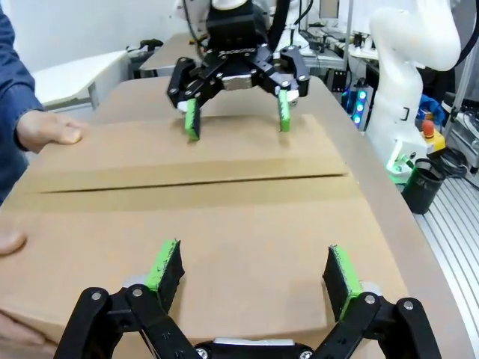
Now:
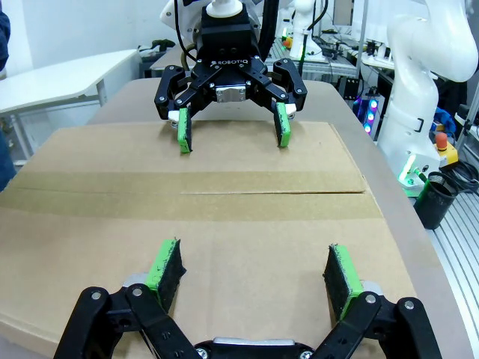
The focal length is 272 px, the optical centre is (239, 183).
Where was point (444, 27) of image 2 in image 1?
[426, 19]
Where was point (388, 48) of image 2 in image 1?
[373, 40]
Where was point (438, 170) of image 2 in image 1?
[426, 156]
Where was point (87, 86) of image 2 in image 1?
[80, 88]
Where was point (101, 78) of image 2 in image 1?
[93, 80]
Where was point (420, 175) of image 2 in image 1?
[407, 162]
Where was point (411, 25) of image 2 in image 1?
[394, 18]
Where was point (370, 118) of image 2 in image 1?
[359, 109]
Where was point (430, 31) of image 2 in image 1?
[413, 23]
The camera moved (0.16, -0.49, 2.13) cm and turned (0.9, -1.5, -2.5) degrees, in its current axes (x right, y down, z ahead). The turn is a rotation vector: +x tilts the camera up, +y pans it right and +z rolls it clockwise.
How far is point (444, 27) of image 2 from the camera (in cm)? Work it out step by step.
Match in image 1: (426, 19)
Lens distortion: too large to triangulate
Depth by eye ≈ 34.7 cm
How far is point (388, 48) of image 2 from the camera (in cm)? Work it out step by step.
Match in image 1: (373, 40)
Lens distortion: too large to triangulate
Depth by eye ≈ 136.7 cm
